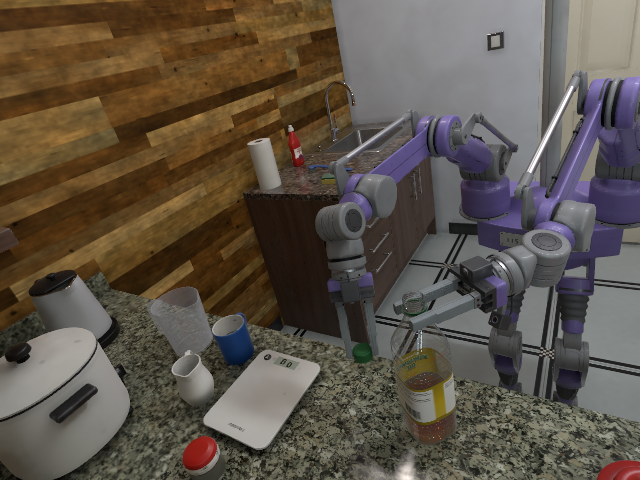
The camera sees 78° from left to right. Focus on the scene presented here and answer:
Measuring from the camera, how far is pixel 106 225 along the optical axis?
1.437m

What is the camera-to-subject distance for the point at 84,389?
2.456 ft

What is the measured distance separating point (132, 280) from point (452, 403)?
1.312 metres

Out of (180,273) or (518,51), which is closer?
(180,273)

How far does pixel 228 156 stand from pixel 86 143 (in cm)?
66.2

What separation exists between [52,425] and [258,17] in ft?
6.428

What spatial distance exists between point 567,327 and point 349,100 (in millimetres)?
2102

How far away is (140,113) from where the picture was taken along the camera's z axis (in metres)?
1.515

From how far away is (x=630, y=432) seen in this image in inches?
24.70

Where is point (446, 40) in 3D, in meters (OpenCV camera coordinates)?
(0.744, -1.174, 2.333)

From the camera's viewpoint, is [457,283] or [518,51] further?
[518,51]

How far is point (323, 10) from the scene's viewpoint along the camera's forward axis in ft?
8.165

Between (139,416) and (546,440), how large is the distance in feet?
2.636

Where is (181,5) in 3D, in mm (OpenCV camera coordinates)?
(-570, -964, 1630)

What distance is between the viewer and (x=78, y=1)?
1.304m

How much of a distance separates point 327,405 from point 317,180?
129.8cm

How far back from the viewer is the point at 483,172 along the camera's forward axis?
1190 millimetres

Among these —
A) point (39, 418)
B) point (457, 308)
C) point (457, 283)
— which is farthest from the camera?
point (39, 418)

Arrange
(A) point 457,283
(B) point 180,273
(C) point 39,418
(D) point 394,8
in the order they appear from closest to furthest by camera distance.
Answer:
(A) point 457,283, (C) point 39,418, (B) point 180,273, (D) point 394,8

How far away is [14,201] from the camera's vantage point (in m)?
1.197

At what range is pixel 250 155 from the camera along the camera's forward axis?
2.036 m

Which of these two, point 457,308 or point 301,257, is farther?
point 301,257

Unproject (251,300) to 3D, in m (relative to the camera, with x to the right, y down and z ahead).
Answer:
(-0.367, 0.324, 2.126)
